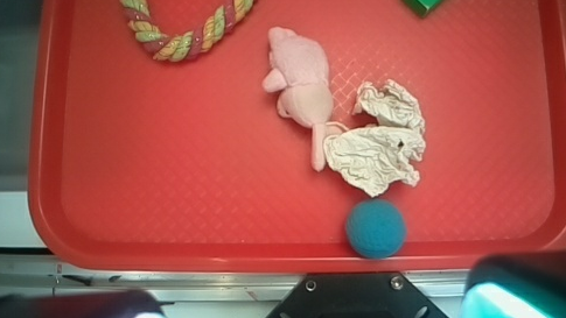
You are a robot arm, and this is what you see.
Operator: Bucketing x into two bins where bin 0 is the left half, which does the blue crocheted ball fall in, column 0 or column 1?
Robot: column 1
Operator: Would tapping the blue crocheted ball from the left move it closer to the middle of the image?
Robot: no
